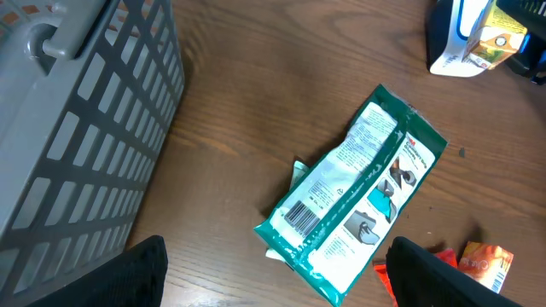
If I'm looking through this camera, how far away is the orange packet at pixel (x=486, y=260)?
13.7 in.
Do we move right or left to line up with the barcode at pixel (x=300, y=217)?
Right.
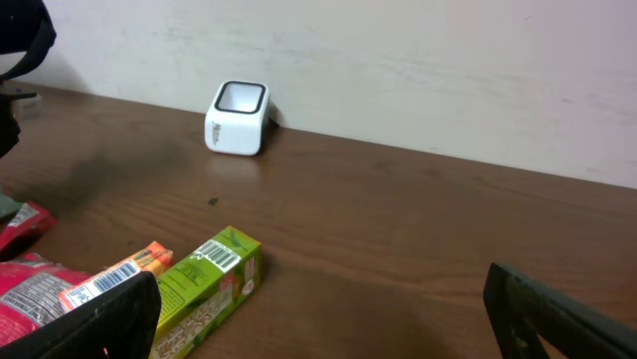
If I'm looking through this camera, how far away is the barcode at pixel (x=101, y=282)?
8.6 in.
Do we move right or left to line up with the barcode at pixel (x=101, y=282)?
Left.
